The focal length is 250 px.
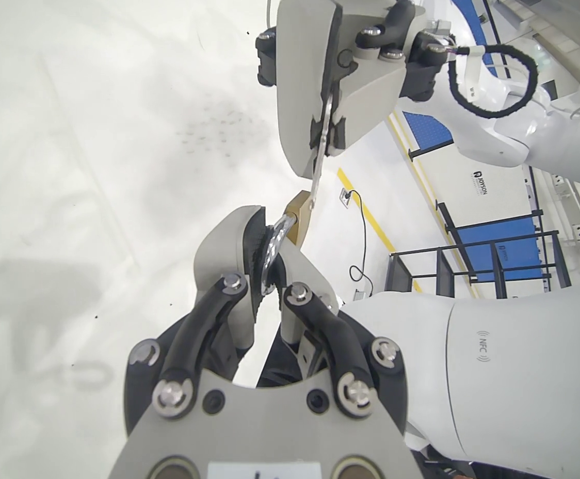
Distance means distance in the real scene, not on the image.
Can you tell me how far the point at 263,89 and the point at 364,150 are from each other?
2144 millimetres

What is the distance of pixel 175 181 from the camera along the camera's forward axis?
23.4 cm

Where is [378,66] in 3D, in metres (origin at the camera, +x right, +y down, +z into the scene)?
(0.035, -0.068, 0.095)

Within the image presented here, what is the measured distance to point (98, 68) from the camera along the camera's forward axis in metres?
0.191

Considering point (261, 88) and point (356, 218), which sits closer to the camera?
point (261, 88)

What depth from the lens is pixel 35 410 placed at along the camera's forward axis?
142 mm

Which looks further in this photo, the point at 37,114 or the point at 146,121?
the point at 146,121

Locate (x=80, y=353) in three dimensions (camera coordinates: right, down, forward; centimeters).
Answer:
(-15.3, 8.4, 16.6)

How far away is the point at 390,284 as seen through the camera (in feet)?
6.836

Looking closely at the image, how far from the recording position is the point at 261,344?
0.970 feet

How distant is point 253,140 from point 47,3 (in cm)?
23.3

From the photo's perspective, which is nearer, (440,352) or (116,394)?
(116,394)

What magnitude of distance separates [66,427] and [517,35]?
548.6 cm

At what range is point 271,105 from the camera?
14.29 inches

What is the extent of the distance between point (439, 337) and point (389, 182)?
2.564 m

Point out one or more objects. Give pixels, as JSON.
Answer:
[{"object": "lock", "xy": [299, 219]}, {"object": "key", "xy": [319, 164]}]

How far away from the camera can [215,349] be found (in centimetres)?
8.0

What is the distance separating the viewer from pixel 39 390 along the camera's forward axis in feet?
0.477
